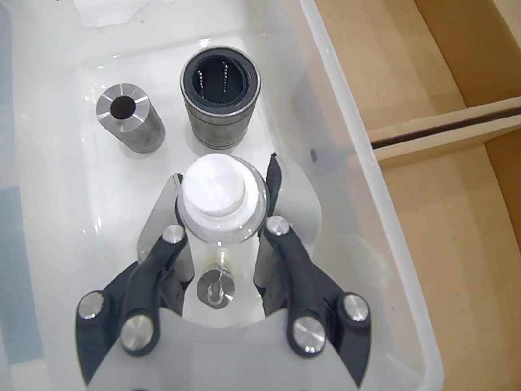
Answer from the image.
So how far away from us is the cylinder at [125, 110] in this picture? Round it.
Estimated at 17 centimeters.
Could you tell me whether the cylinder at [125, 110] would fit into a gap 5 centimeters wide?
yes
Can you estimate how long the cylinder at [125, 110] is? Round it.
6 centimeters or so.
